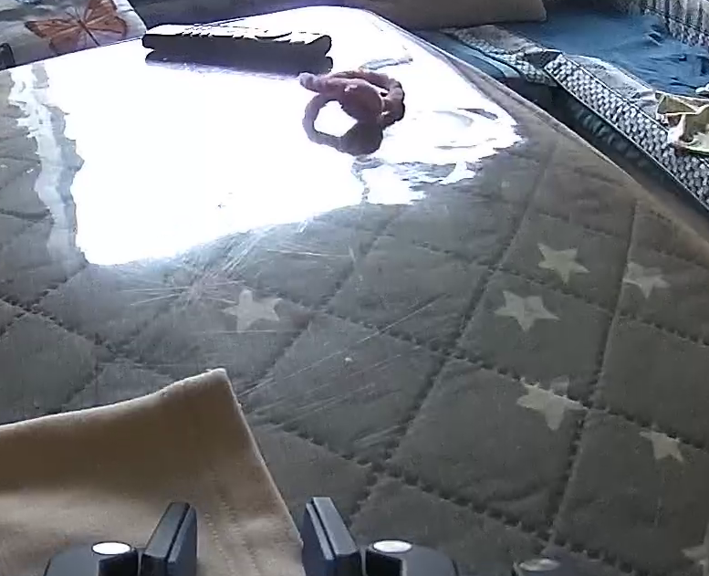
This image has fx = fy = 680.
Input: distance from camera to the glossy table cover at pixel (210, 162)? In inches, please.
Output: The glossy table cover at pixel (210, 162) sits about 14 in away.
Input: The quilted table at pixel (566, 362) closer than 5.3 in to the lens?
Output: no
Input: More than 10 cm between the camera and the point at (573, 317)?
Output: yes
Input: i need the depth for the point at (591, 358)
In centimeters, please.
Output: The camera is 23 cm from the point at (591, 358).
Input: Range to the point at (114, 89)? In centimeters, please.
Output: Depth: 46 cm.
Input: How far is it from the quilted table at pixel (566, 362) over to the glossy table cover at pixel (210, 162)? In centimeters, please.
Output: Roughly 22 cm.
